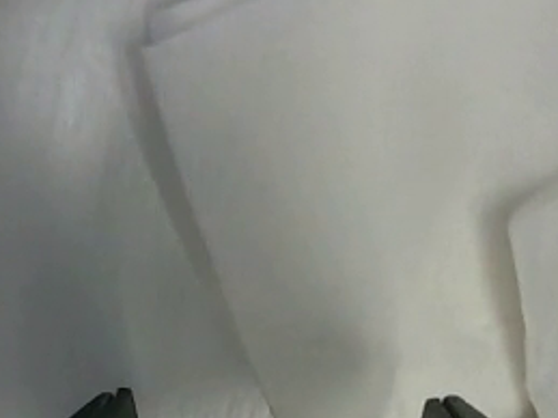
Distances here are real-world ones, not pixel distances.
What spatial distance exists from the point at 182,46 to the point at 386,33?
37mm

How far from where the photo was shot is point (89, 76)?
0.137 m

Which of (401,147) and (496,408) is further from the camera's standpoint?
(496,408)

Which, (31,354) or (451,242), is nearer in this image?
(31,354)

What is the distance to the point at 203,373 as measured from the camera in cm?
15.3

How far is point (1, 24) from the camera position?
0.131 meters

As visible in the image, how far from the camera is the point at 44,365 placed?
0.142 m

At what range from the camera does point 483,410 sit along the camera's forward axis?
0.586 ft

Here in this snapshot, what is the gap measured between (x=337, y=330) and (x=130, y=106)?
5.7cm

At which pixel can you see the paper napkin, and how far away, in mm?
(423, 169), 162 mm

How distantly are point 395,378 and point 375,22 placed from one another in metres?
0.068

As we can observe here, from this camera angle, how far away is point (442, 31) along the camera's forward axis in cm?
15.9

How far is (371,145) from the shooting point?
15.7 centimetres

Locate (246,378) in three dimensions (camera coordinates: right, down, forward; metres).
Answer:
(-0.006, 0.032, 0.156)

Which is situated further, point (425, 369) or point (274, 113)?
point (425, 369)

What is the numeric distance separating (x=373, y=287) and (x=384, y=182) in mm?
20

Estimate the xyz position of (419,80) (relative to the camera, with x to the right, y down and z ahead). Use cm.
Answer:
(2.6, -2.3, 15.9)

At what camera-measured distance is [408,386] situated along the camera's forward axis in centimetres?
17.0
